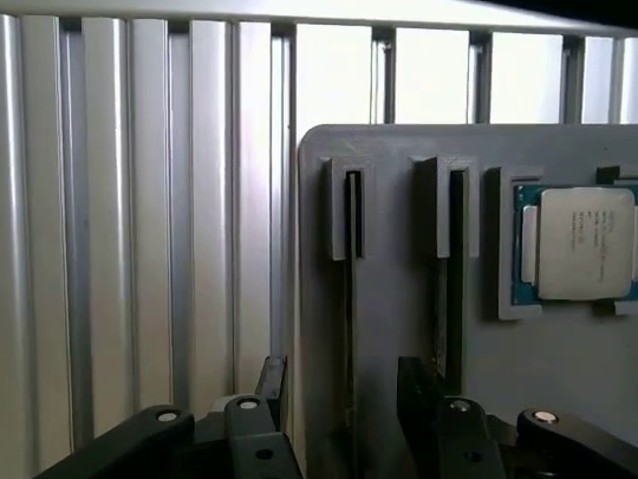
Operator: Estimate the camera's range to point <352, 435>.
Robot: ~17.0 centimeters.
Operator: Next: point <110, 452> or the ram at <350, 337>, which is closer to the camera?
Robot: Point <110, 452>.
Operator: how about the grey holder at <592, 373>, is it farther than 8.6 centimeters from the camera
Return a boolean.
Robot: True
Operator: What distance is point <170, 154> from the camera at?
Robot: ~18.4 centimeters.
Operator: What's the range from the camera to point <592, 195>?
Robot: ~17.5 centimeters.
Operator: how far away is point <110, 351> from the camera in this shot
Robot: ~18.4 centimeters.
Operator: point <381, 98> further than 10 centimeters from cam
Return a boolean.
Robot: True
